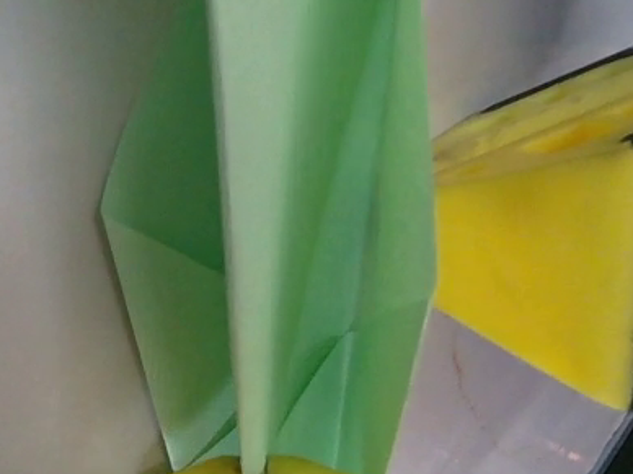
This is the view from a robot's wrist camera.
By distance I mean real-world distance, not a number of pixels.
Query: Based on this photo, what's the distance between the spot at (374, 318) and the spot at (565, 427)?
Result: 16.1 cm
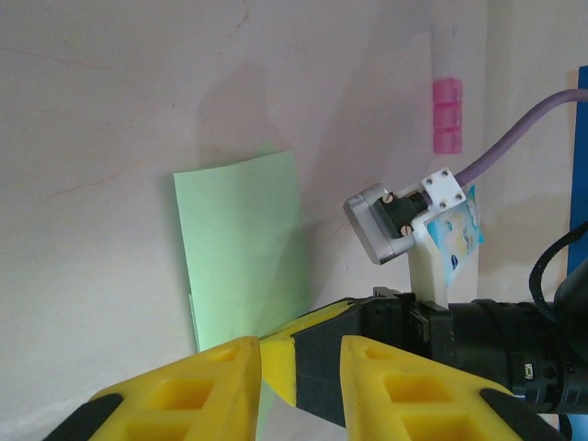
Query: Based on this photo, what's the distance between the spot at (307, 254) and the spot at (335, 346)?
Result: 8.1 cm
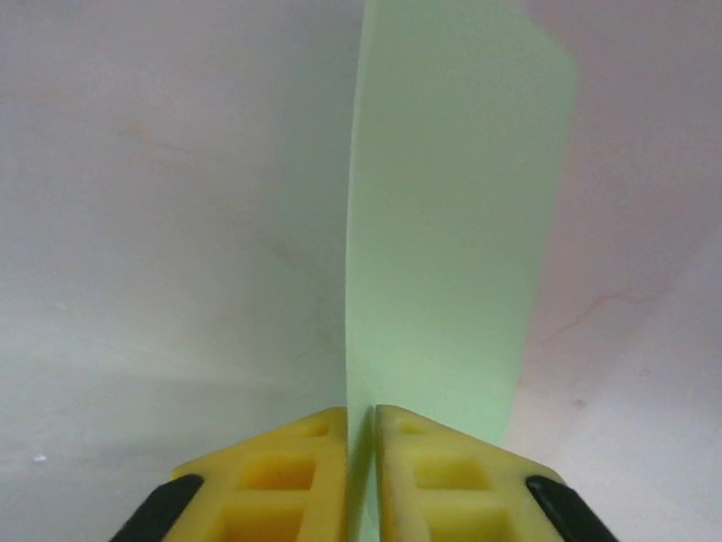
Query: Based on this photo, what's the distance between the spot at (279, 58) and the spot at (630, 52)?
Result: 12.6 cm
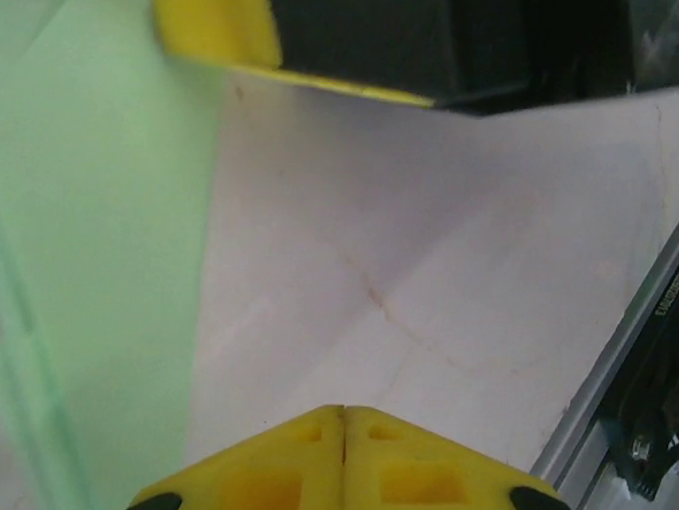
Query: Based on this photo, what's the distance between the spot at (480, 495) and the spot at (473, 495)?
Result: 0.1 cm
